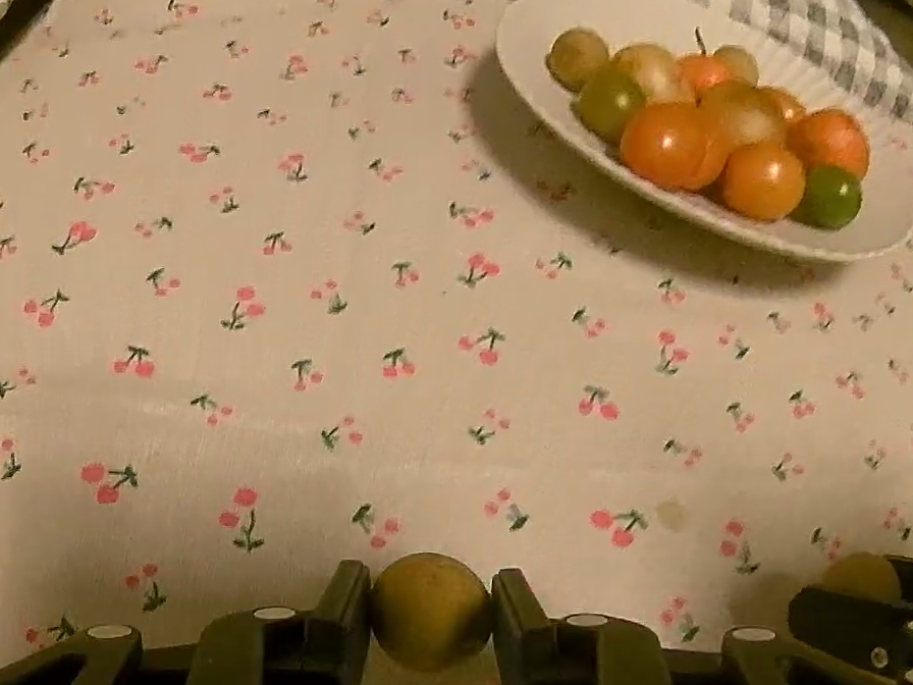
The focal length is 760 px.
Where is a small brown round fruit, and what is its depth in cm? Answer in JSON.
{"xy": [426, 606], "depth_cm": 13.8}
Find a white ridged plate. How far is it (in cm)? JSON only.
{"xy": [624, 12], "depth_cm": 35.1}
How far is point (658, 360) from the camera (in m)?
0.264
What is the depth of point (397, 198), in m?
0.289
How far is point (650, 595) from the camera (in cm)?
21.1
